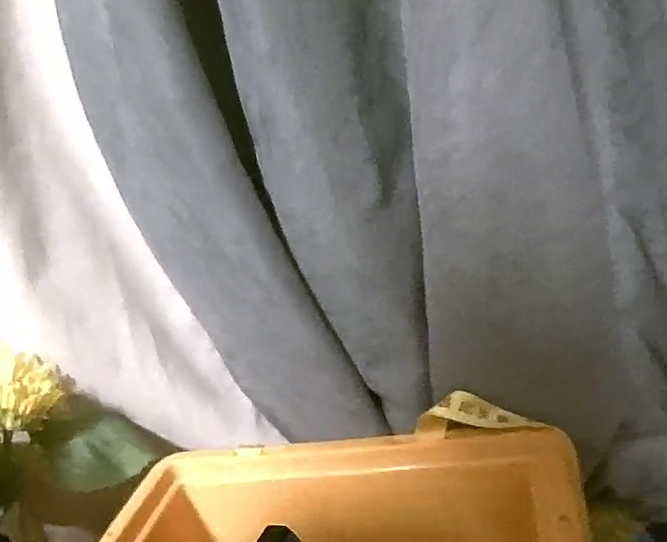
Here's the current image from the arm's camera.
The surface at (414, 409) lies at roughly 37.5 centimetres from the camera.
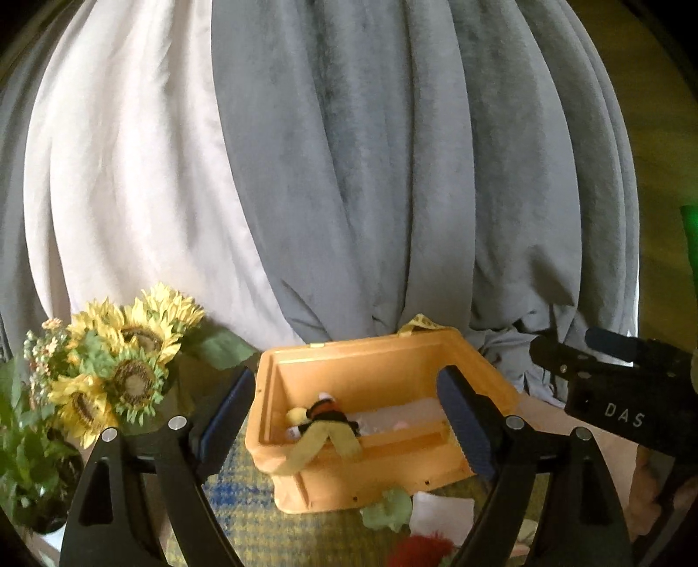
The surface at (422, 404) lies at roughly 42.2 centimetres from the camera.
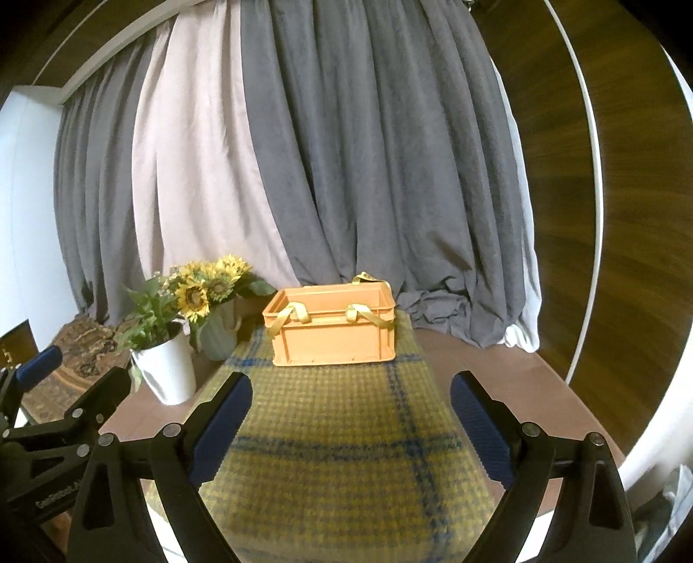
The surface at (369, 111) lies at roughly 53.9 centimetres from the camera.
